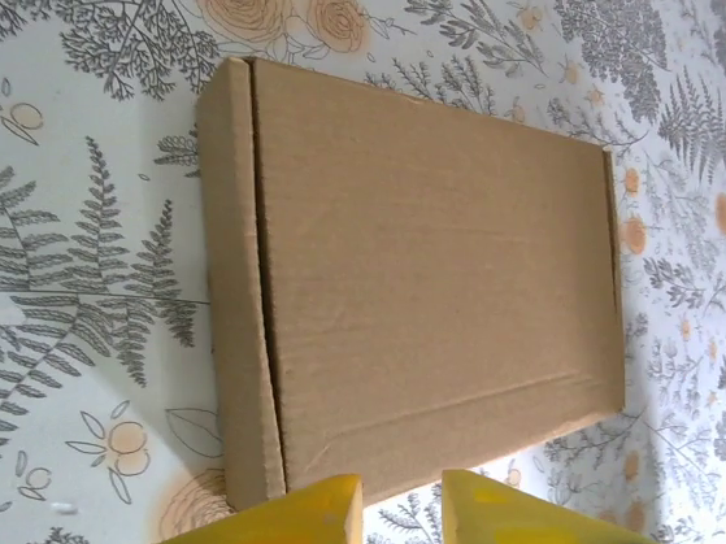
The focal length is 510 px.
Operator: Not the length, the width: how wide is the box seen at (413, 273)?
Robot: 13.6 centimeters
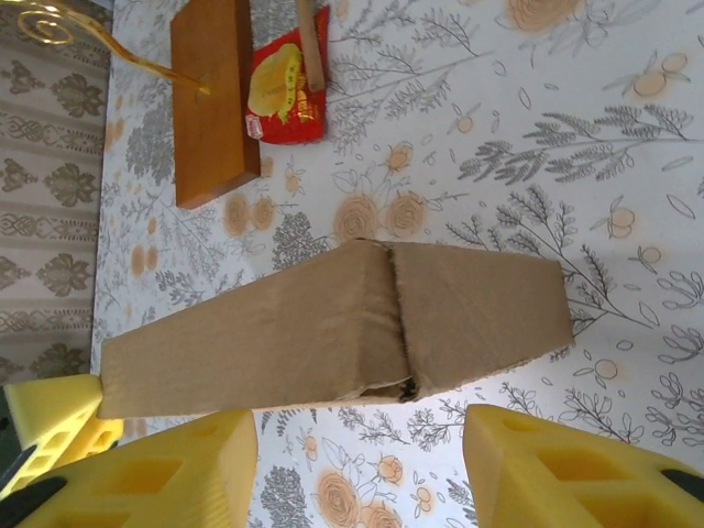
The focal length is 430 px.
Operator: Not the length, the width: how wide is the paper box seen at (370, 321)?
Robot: 3.8 centimeters
